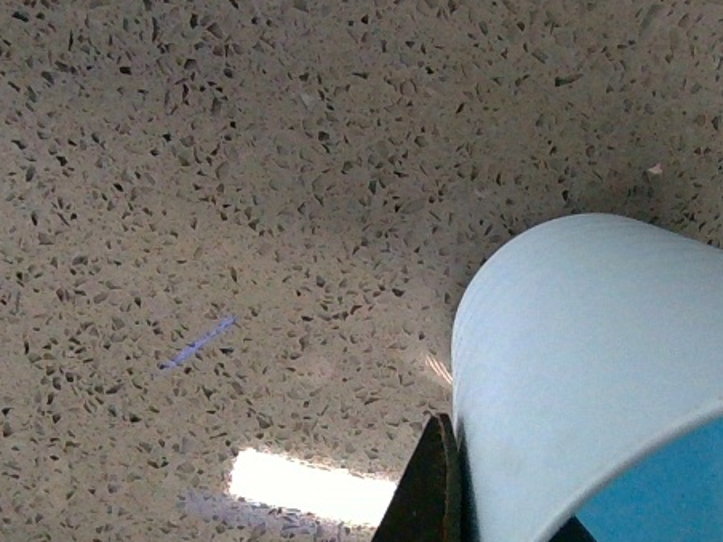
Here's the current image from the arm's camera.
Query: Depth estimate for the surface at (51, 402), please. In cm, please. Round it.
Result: 15 centimetres
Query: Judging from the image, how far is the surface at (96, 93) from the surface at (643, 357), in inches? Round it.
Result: 5 inches
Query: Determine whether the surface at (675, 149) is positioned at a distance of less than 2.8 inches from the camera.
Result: no
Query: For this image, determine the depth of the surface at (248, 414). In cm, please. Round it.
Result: 15 centimetres
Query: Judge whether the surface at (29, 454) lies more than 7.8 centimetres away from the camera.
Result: yes
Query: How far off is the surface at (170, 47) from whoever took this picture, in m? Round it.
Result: 0.14 metres
